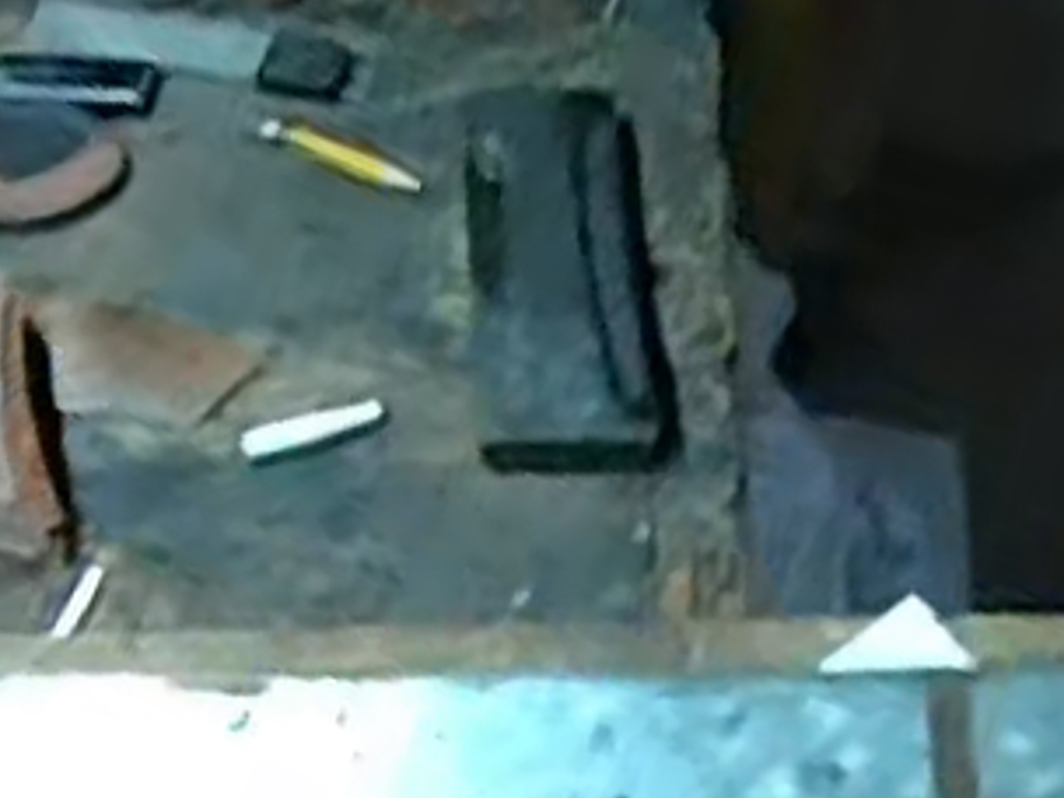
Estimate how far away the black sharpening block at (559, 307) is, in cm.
66.2
